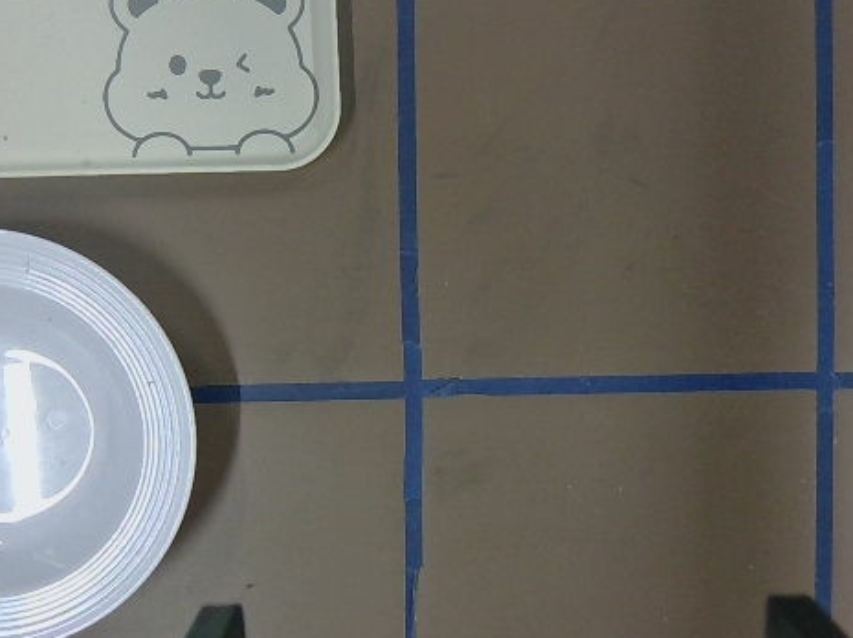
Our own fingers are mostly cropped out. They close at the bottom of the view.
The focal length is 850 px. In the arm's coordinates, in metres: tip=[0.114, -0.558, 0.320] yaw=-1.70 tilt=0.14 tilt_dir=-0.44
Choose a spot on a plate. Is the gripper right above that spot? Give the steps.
Plate: at (22, 435)
Spot straight below the gripper: (436, 428)
Gap right in the image ≈ -0.227 m
Gap up in the image ≈ 0.003 m
Image right, in the arm's axes = (cos(yaw), sin(yaw)) = (cos(-1.70), sin(-1.70)) = (-0.129, -0.992)
Image up, in the arm's axes = (-sin(yaw), cos(yaw)) = (0.992, -0.129)
Move = gap right × image right + gap up × image up = -0.227 × (-0.129, -0.992) + 0.003 × (0.992, -0.129) = (0.032, 0.225) m
Goal = tip + move = (0.114, -0.558) + (0.032, 0.225) = (0.146, -0.333) m
Length of the move = √(0.032² + 0.225²) = 0.227 m
Lined up (within 0.02 m)? 0.227 ≥ 0.02, so no
